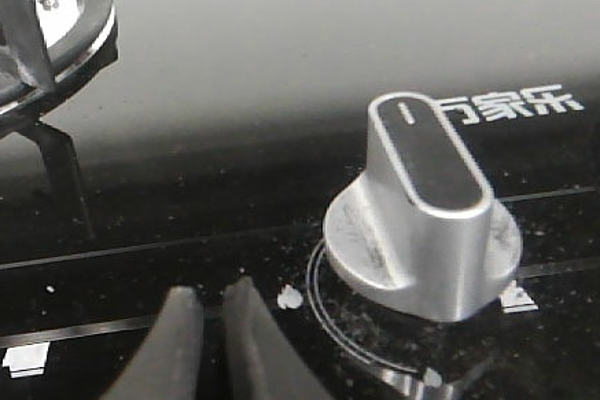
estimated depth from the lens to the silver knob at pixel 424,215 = 12.6 cm
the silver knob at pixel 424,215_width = 3.7 cm
